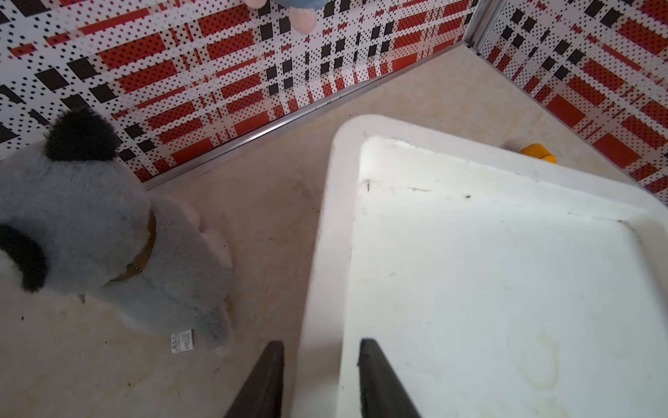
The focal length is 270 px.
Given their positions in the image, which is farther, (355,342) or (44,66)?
(44,66)

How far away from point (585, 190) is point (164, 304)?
35.6 centimetres

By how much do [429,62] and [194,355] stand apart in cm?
66.1

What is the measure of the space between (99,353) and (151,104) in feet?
1.018

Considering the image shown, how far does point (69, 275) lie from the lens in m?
0.189

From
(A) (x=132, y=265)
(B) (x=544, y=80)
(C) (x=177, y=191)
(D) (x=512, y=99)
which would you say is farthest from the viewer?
(B) (x=544, y=80)

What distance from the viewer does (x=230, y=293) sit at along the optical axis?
0.358 m

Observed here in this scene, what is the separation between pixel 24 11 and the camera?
0.226 m

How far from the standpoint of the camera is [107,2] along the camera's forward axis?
0.255 metres

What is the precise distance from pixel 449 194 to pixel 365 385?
0.122m

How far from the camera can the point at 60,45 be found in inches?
10.14

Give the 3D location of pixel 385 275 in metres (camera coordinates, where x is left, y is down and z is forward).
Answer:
(-0.026, 0.032, 0.139)

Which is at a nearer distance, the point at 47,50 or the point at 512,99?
the point at 47,50

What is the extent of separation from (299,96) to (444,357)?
49.5 cm

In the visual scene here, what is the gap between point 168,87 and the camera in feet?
1.178

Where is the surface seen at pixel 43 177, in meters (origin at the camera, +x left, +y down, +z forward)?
(0.206, -0.021, 0.177)

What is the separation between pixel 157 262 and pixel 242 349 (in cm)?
15.1

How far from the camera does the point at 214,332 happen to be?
304mm

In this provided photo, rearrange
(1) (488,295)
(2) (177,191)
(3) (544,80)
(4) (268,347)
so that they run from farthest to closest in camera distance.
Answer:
(3) (544,80)
(2) (177,191)
(1) (488,295)
(4) (268,347)

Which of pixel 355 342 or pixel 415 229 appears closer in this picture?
pixel 355 342

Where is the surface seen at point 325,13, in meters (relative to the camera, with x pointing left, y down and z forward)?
(0.015, -0.295, 0.423)

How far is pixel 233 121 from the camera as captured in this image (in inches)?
18.71

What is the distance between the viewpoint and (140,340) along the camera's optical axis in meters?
0.327
